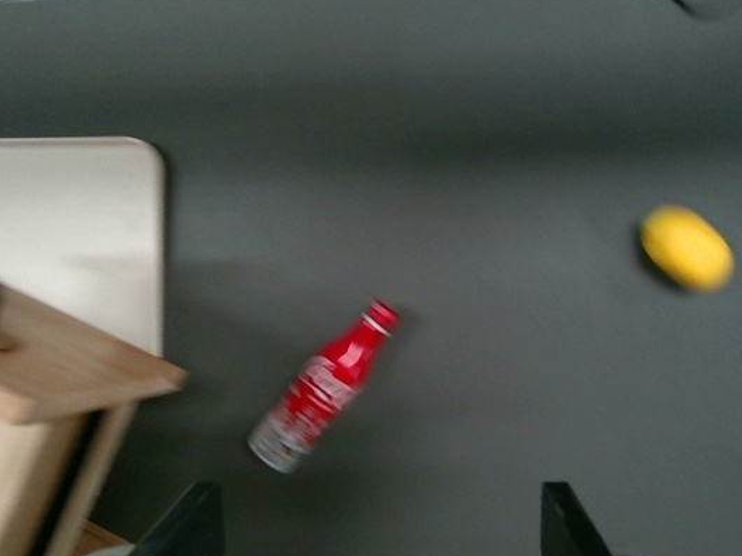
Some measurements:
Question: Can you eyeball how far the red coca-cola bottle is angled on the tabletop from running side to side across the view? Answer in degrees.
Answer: 50

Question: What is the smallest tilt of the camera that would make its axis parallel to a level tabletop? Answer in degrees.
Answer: 81

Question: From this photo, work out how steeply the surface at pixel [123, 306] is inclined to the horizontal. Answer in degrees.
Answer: 0

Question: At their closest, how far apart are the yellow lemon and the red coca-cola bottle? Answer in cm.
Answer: 24.0

